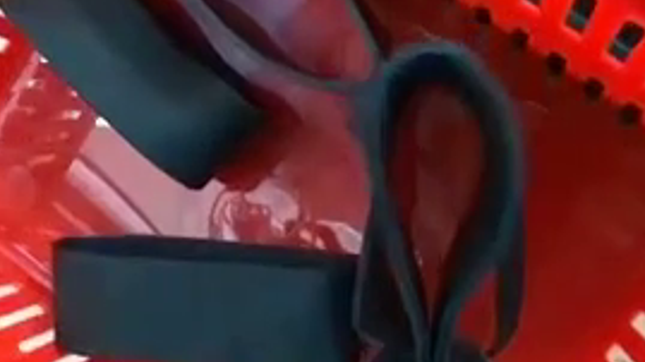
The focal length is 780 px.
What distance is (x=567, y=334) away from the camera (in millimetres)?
130

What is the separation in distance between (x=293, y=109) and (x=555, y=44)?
0.162 feet

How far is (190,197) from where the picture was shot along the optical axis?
0.151 m

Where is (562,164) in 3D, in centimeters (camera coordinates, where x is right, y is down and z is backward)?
(4.1, -0.3, -13.1)

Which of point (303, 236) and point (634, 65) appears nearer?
point (634, 65)

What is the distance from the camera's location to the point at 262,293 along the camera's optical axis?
0.434ft

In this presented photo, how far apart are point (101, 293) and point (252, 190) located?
0.108ft

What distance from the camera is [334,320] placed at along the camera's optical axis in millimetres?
129

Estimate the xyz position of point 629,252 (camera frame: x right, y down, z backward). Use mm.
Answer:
(52, 12, -128)

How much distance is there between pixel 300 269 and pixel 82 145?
0.183 ft

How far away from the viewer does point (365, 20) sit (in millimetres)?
137

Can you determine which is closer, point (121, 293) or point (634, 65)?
point (634, 65)

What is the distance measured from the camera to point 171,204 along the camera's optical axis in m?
0.152

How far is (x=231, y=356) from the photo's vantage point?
13.5 centimetres

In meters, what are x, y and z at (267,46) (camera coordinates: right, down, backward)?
(-0.010, -0.024, -0.144)

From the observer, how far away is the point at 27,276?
0.157 metres

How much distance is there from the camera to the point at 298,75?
139mm

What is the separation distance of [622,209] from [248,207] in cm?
6.7

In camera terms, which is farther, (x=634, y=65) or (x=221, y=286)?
(x=221, y=286)

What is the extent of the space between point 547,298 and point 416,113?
40 mm
